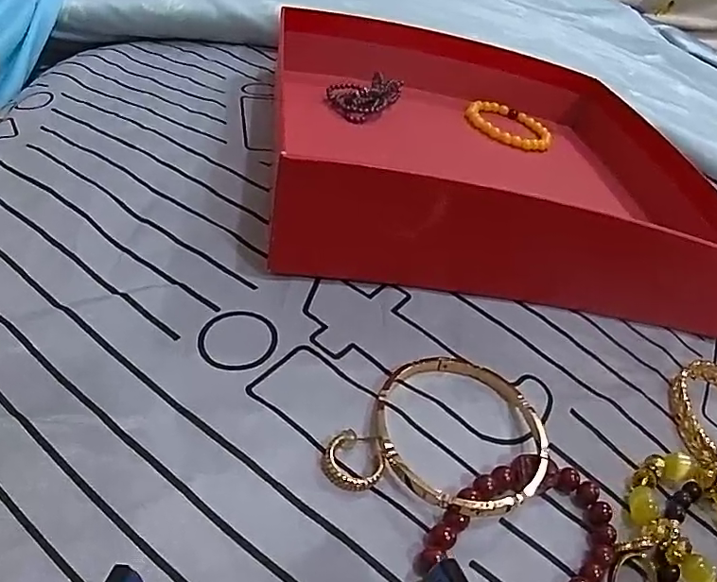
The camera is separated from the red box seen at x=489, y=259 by 8.6 inches.
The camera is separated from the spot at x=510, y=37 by 19.8 inches.
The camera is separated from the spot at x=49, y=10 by 14.4 inches.
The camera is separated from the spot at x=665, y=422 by 8.1 inches.
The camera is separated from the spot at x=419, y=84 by 16.0 inches.
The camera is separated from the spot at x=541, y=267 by 8.8 inches.
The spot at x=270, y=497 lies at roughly 5.8 inches from the camera.
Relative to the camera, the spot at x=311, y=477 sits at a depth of 6.1 inches.
